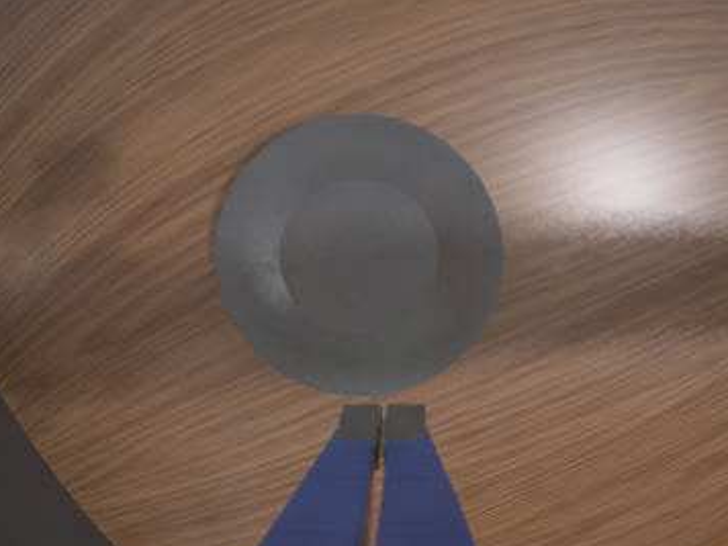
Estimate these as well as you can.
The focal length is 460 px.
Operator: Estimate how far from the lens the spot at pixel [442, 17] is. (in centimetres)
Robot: 24.2
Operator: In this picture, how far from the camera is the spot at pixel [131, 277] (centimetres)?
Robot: 29.2
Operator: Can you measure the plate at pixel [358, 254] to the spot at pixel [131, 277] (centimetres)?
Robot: 15.9
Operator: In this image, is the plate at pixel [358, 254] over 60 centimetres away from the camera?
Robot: No
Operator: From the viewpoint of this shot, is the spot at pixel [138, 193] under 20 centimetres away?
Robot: No
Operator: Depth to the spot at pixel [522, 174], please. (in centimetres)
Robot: 26.1
